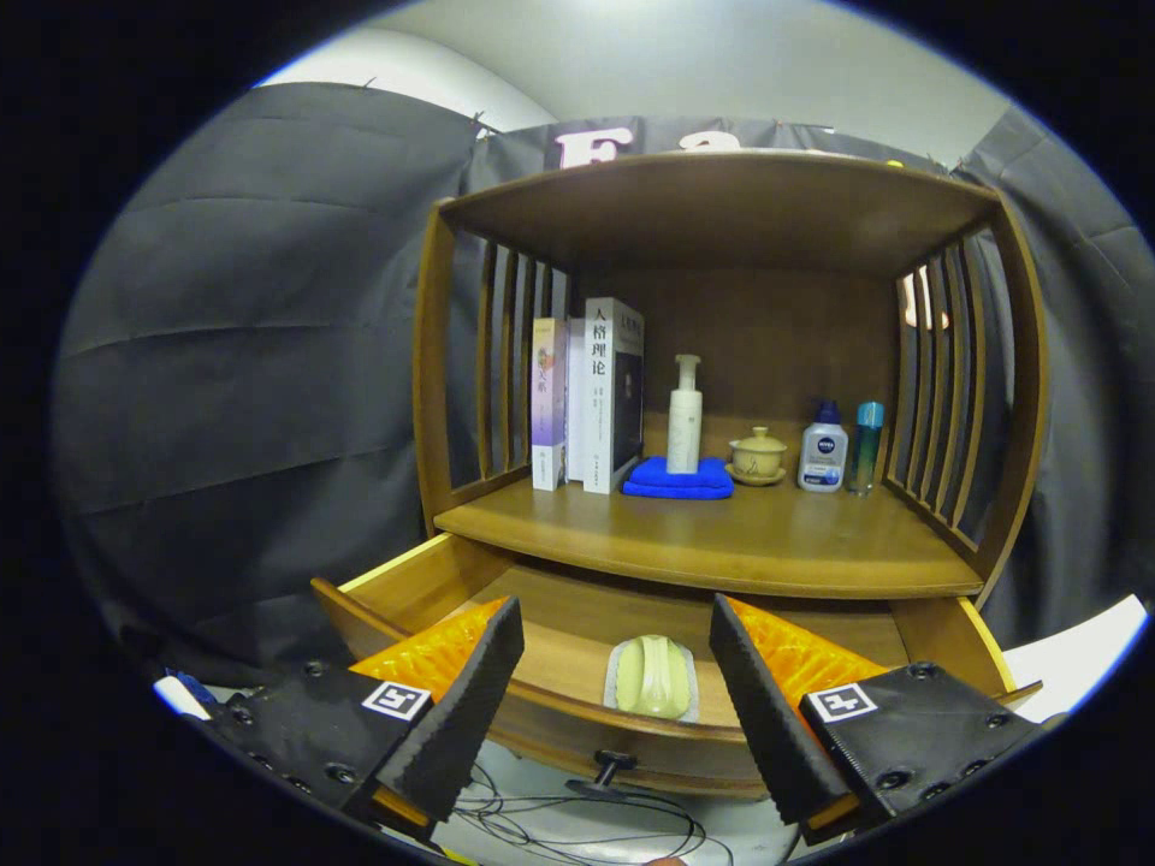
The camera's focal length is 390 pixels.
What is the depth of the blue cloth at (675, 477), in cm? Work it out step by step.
True size ≈ 12.0 cm
Edges: (631, 475), (731, 480)
Size in pixels = √((731 − 631)² + (480 − 475)²) = 100 px
Depth = focal length × true size ÷ size in pixels = 390 × 12.0 ÷ 100 = 46.8 cm
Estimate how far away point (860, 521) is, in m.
0.374
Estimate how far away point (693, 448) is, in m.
0.519
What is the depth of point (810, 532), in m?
0.355
